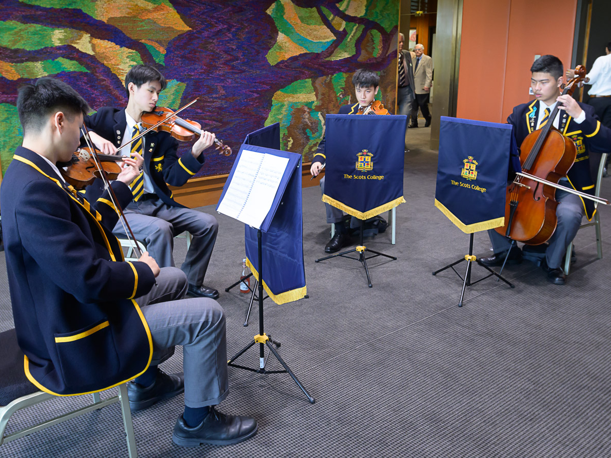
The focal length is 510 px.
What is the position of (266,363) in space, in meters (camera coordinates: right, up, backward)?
(-0.18, -0.61, -2.31)

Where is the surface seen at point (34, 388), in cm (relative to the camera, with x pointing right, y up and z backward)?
(-78, -46, -145)

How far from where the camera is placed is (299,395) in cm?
209

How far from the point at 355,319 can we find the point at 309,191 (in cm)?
288

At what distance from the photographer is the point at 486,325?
2.64 metres

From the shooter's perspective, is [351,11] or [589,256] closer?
[589,256]

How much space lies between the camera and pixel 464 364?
2298mm

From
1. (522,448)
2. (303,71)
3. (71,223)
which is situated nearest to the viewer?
(71,223)

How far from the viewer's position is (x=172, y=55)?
14.3 feet

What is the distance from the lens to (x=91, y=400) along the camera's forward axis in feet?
6.81

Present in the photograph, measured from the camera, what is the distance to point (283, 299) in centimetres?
210

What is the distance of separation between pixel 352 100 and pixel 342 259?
105 inches

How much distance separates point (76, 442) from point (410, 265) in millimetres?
2283

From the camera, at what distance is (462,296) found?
9.31ft

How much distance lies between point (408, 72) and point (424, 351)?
573 centimetres

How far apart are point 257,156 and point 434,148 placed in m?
5.90

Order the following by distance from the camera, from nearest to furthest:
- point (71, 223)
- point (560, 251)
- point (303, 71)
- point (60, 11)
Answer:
point (71, 223), point (560, 251), point (60, 11), point (303, 71)

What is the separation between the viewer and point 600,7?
549cm

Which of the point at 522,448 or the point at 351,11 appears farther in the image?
the point at 351,11

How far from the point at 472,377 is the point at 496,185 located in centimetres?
112

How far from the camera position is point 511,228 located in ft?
9.96

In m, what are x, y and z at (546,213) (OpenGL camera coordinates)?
(1.37, 0.09, -2.88)

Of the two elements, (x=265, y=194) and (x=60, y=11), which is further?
(x=60, y=11)
